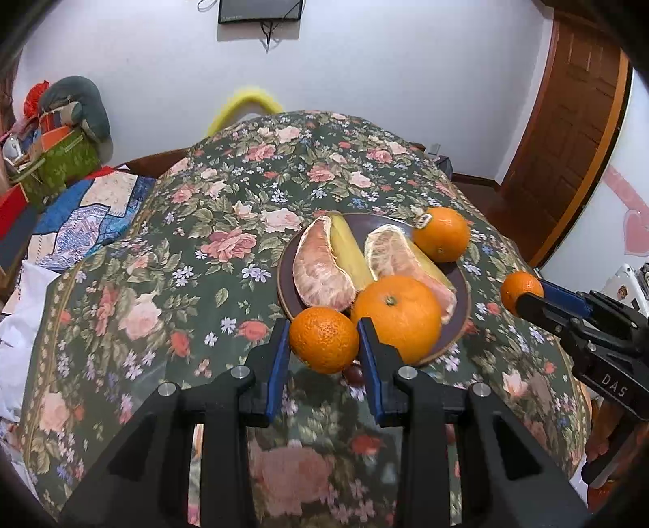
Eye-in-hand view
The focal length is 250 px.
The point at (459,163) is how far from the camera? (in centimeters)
Roughly 171.7 centimeters.
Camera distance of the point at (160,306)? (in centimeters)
18.2 centimeters from the camera.
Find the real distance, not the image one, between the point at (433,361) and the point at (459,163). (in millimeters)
It comes to 2034 millimeters.
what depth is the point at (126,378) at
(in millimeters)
Its depth is about 129 millimeters.
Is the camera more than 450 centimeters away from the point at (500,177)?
No
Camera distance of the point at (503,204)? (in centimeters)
Somewhere near 177.4 centimeters.
